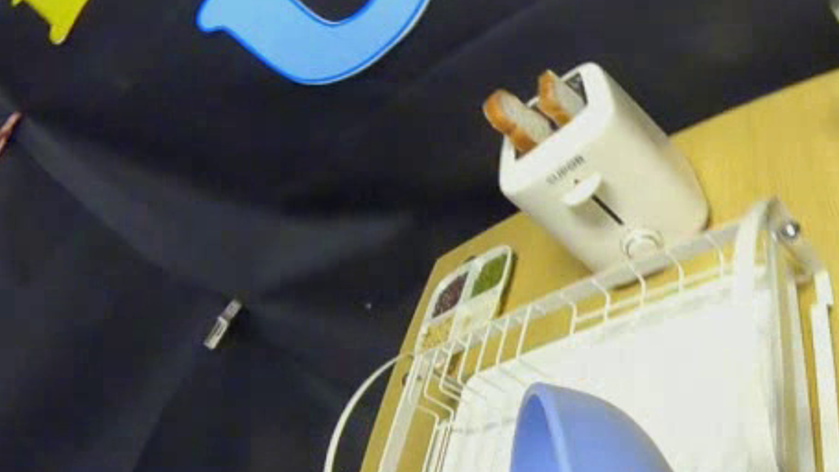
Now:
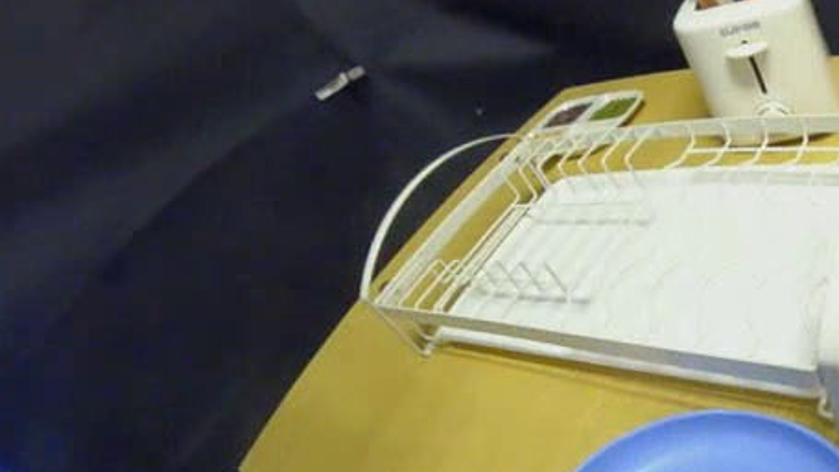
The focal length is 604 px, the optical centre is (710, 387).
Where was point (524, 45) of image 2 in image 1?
[379, 224]
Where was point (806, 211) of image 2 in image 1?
[708, 349]
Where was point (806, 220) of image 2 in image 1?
[711, 362]
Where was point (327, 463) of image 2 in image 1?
out of view
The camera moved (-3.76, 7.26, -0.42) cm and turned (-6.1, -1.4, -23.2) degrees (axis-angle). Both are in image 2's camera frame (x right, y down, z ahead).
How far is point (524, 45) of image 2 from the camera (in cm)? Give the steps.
Same point in image 1: (379, 224)
Lens distortion: too large to triangulate
Depth by eye ≈ 79.3 cm
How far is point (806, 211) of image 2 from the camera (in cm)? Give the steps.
Same point in image 1: (708, 349)
Lens distortion: too large to triangulate
Depth by eye ≈ 44.9 cm
